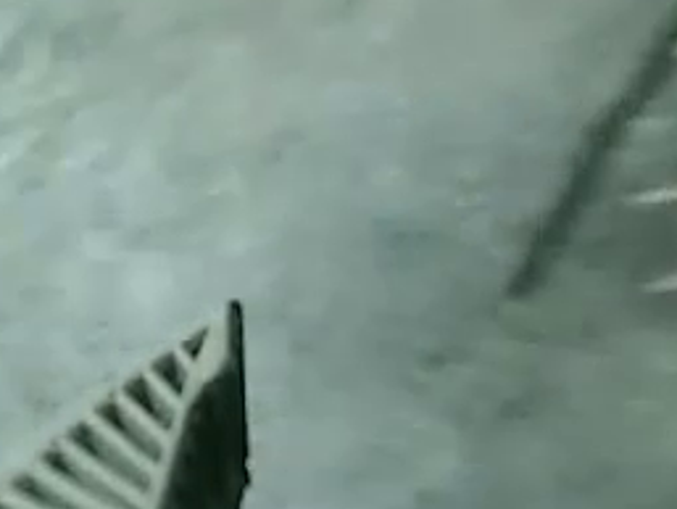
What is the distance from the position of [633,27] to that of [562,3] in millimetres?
10

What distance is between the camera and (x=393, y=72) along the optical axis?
0.527 feet

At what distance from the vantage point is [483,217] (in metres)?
0.16

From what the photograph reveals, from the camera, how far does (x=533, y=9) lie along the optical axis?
0.524ft

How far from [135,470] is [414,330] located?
66 mm

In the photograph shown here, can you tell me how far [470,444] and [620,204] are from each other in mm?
37

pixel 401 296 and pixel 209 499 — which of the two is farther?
pixel 401 296

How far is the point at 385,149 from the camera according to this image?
16.0 centimetres

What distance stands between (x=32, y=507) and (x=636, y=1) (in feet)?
0.35

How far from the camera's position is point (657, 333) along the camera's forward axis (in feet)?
0.51

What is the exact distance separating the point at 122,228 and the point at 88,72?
0.02 m

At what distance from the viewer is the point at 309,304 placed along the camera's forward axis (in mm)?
160

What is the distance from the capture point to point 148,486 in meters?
0.10

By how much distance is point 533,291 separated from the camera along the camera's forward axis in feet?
0.52

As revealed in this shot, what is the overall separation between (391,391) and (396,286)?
1.4 centimetres

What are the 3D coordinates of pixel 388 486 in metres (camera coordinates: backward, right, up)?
(-0.158, 0.006, -0.029)

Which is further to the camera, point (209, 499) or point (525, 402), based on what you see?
point (525, 402)

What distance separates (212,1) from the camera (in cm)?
16.1

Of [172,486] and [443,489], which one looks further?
[443,489]

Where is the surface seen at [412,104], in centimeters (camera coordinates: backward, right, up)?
(-16.0, 1.0, 2.0)

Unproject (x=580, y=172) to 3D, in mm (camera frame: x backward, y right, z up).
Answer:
(-157, 32, 11)
